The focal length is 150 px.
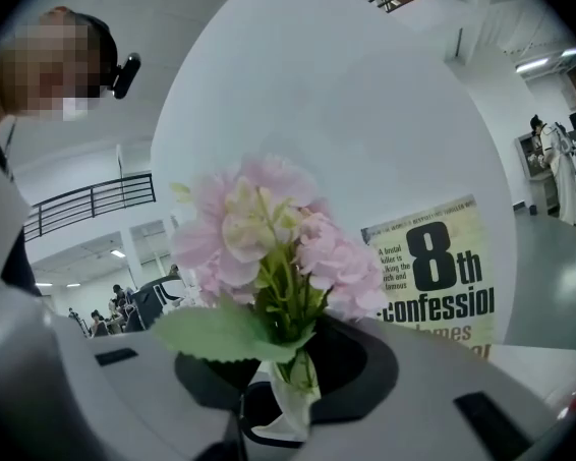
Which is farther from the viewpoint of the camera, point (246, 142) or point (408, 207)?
point (246, 142)

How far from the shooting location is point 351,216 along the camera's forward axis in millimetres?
268

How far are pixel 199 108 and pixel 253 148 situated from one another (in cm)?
51.0

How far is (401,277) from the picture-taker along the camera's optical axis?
18.3 cm

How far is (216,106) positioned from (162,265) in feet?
16.502

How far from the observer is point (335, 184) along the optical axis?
0.273m

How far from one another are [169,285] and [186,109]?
1913mm

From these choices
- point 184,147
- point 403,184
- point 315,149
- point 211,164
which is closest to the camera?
point 403,184

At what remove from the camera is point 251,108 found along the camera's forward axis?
0.351m

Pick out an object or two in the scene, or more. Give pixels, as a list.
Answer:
- pink flowers (271,249)

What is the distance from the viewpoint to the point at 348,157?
0.242 meters

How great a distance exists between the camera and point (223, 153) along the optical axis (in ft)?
1.637

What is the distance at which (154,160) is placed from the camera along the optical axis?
2.055 meters

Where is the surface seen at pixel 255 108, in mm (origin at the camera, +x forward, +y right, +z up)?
(343, -84, 329)

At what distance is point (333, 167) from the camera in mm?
266

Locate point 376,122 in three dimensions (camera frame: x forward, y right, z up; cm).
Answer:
(19.4, 14.0, 17.1)

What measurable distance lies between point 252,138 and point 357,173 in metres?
0.301

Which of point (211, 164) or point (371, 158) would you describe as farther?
point (211, 164)
